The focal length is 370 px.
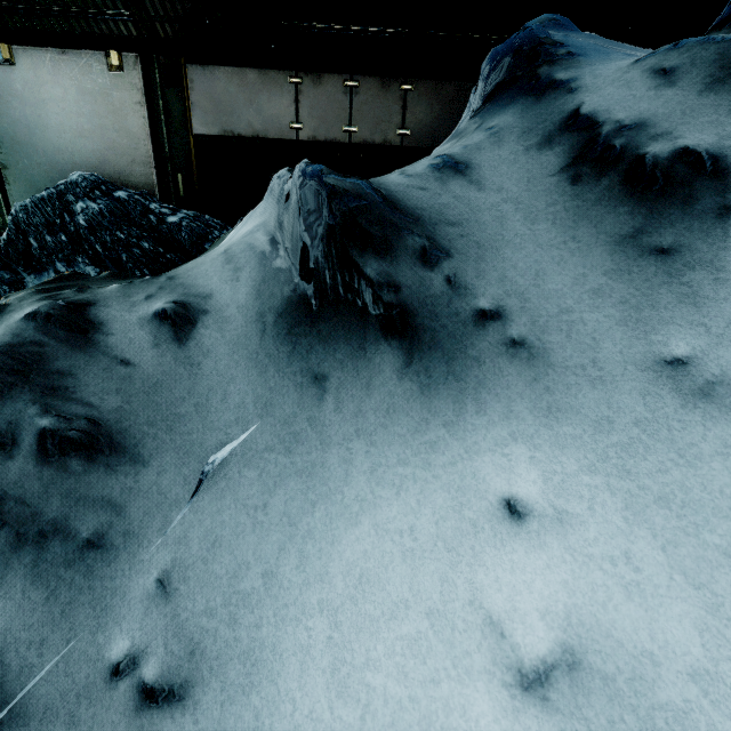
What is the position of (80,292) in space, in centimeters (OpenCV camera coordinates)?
(-139, -36, 179)

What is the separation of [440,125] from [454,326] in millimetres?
3343

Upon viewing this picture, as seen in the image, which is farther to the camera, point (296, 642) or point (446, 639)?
point (296, 642)

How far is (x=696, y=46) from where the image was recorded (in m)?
1.28

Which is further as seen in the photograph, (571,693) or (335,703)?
(335,703)

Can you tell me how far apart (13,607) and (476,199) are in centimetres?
206

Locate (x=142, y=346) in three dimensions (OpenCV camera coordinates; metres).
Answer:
(-0.96, -0.08, 1.57)

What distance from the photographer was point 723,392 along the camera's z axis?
831 millimetres

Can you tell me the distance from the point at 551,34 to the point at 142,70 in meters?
3.64

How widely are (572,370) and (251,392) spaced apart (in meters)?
1.09

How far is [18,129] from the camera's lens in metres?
3.62

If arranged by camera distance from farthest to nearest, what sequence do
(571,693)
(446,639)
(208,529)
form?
(208,529) > (446,639) > (571,693)

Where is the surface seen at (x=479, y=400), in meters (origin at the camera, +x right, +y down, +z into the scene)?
(0.34, 0.10, 1.08)

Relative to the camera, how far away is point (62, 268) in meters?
2.85

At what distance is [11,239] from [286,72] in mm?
2811

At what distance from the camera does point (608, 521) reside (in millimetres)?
800

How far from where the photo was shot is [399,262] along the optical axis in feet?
4.35

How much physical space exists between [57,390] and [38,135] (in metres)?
3.89

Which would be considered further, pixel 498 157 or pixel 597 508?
pixel 498 157

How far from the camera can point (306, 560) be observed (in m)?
1.01

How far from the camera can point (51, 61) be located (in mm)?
3422

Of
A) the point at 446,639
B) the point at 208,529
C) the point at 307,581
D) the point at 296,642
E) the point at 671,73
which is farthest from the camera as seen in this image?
the point at 671,73

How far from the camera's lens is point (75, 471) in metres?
1.25
